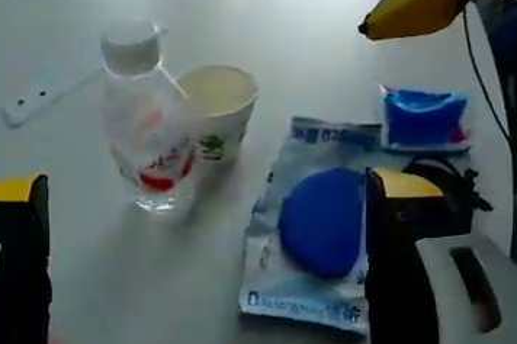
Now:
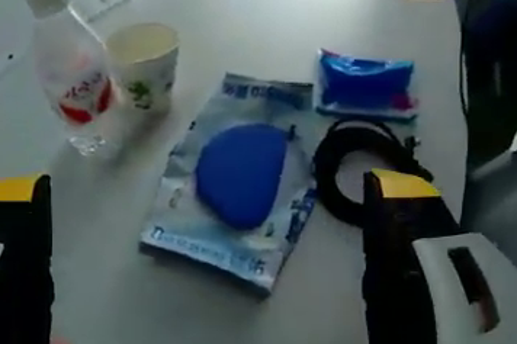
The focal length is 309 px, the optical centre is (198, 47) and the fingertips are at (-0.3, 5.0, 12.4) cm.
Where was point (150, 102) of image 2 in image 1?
[221, 154]
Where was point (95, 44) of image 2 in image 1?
[176, 99]
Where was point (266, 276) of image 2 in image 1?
[362, 323]
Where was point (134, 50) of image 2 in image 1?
[209, 100]
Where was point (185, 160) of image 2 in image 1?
[267, 216]
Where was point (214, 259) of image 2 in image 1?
[314, 316]
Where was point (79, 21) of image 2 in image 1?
[165, 78]
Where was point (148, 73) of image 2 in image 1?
[227, 126]
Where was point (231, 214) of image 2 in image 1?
[323, 267]
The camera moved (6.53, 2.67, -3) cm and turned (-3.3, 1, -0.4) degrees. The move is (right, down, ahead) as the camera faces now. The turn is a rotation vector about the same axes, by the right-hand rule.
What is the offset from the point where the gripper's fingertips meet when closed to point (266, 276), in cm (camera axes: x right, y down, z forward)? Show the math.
Match in image 1: (362, 323)
Lens distortion: too large to triangulate
Depth: about 17.5 cm
Right of the camera: about 4.9 cm
Down from the camera: about 16.7 cm
Offset = (right, down, depth) - fingertips = (4.9, 16.7, 17.5) - (-0.3, 5.0, 12.4) = (5.2, 11.7, 5.1) cm
Between the fingers? no
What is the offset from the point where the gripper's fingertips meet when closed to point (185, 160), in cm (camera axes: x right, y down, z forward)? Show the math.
Match in image 1: (267, 216)
Lens distortion: too large to triangulate
Depth: about 26.4 cm
Right of the camera: about -1.2 cm
Down from the camera: about 10.1 cm
Offset = (right, down, depth) - fingertips = (-1.2, 10.1, 26.4) - (-0.3, 5.0, 12.4) = (-0.9, 5.1, 14.0) cm
Between the fingers? no
